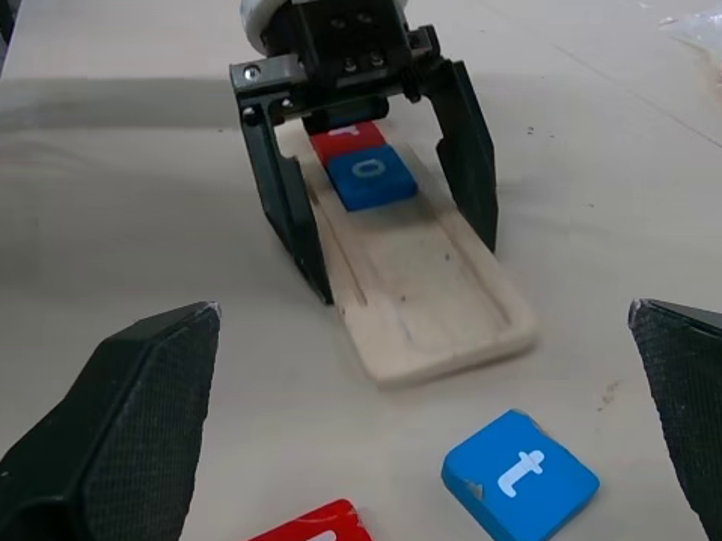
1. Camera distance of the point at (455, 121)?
23.6 centimetres
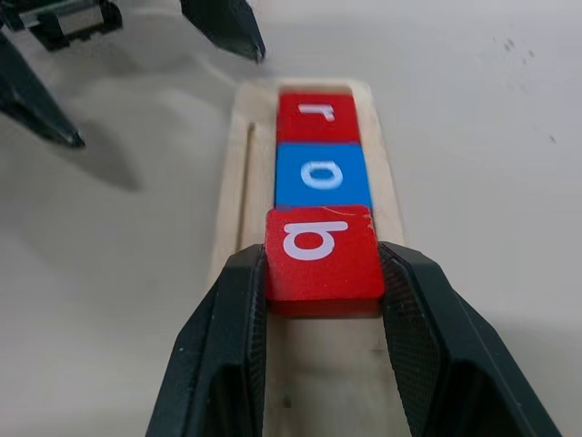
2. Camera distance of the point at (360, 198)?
12.4 centimetres
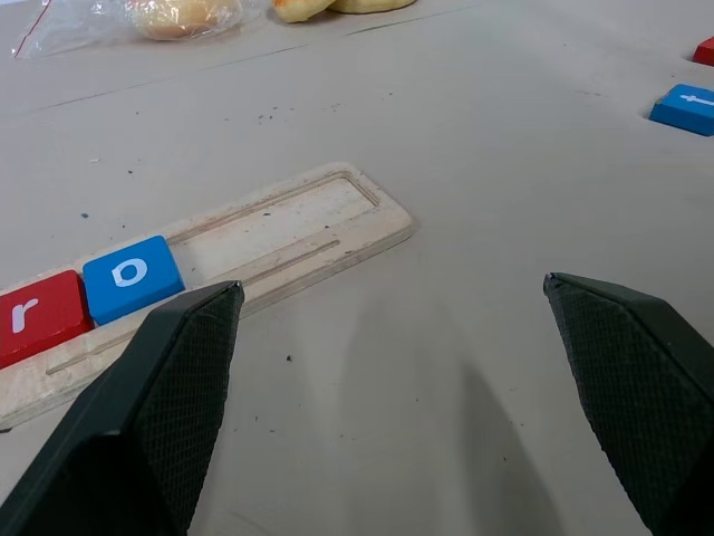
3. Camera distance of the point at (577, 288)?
9.1 centimetres
